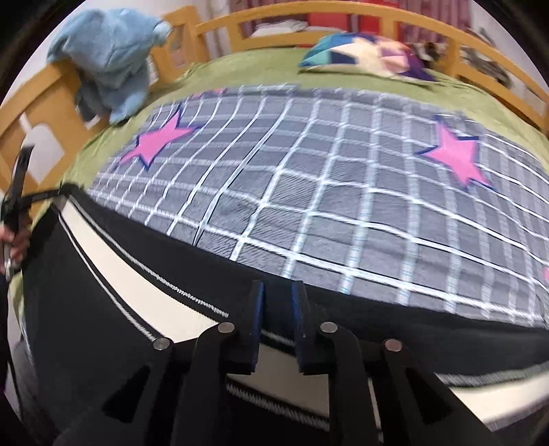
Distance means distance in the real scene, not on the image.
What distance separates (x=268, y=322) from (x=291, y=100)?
0.295 metres

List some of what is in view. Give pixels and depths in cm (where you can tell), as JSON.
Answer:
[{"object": "patterned pillow", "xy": [360, 55]}, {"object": "grey checked blanket", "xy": [309, 192], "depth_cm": 18.1}, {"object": "pants", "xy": [86, 292]}]

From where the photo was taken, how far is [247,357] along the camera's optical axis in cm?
6.5

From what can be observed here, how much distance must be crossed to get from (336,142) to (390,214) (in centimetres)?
11.3

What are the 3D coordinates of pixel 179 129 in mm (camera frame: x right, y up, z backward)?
(-175, 183, -311)

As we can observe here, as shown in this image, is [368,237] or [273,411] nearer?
[273,411]

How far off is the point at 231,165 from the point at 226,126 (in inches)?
4.37

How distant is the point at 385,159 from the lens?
19.5cm

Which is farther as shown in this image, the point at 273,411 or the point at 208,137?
the point at 208,137

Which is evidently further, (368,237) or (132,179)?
(132,179)

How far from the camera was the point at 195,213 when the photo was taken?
189 millimetres

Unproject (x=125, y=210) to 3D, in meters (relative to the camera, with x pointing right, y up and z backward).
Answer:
(-0.195, 0.030, -0.216)

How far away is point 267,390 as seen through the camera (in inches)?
3.72

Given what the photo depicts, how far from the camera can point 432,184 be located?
16.9 cm

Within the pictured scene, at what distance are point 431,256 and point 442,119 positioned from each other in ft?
0.710

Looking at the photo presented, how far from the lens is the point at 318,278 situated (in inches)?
5.55

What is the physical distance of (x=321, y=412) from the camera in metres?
0.083

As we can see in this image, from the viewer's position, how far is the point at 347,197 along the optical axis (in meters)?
0.171
